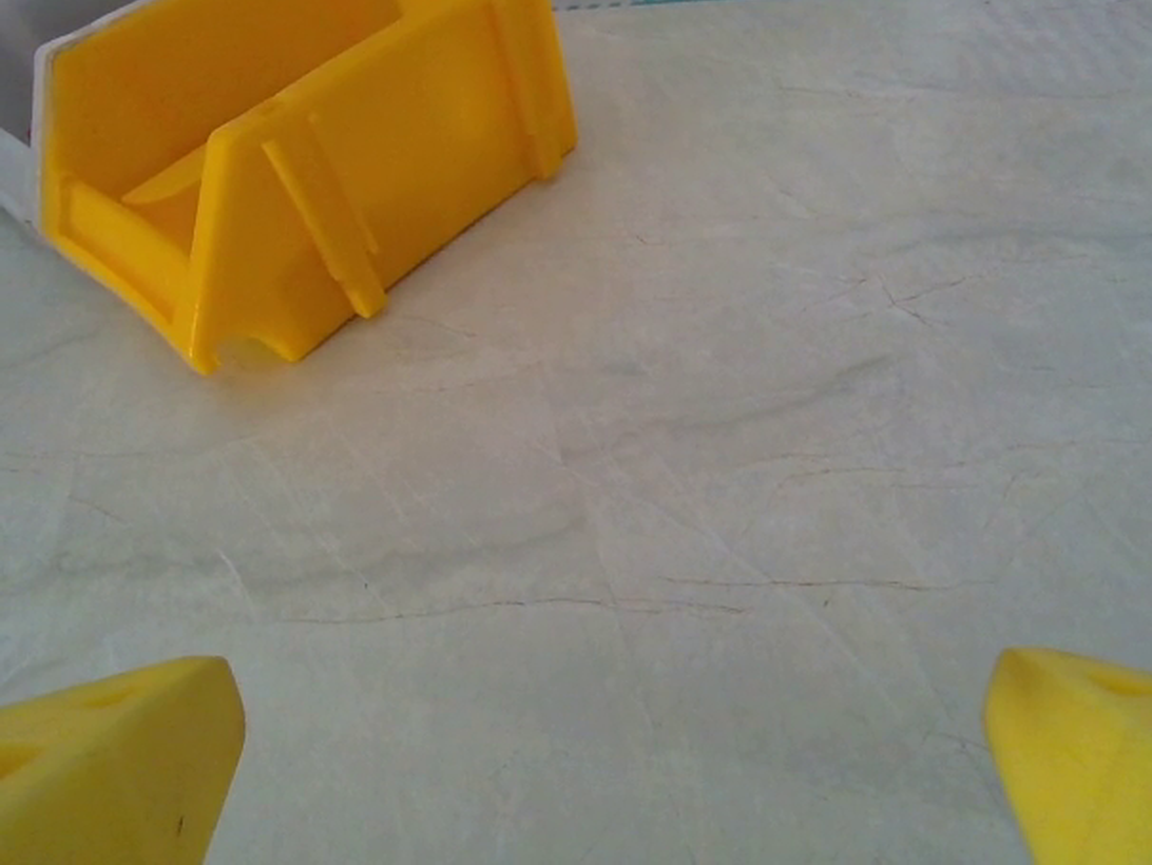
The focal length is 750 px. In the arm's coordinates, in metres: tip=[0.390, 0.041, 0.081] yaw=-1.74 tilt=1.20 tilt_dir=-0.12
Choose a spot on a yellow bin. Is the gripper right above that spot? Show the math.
Yellow bin: pixel (272, 134)
Where the gripper would land: (660, 830)
Gap right in the picture ≈ -0.087 m
Gap up in the picture ≈ 0.152 m
Picture right, in the arm's axes = (cos(yaw), sin(yaw)) = (cos(-1.74), sin(-1.74)) = (-0.168, -0.986)
Picture up, in the arm's axes = (-sin(yaw), cos(yaw)) = (0.986, -0.168)
Move = gap right · picture right + gap up · picture up = -0.087 · (-0.168, -0.986) + 0.152 · (0.986, -0.168) = (0.164, 0.060) m
Goal = tip + move = (0.390, 0.041) + (0.164, 0.060) = (0.554, 0.101) m
Length of the move = √(0.164² + 0.060²) = 0.175 m
Lined up (within 0.02 m)? 0.175 ≥ 0.02, so no
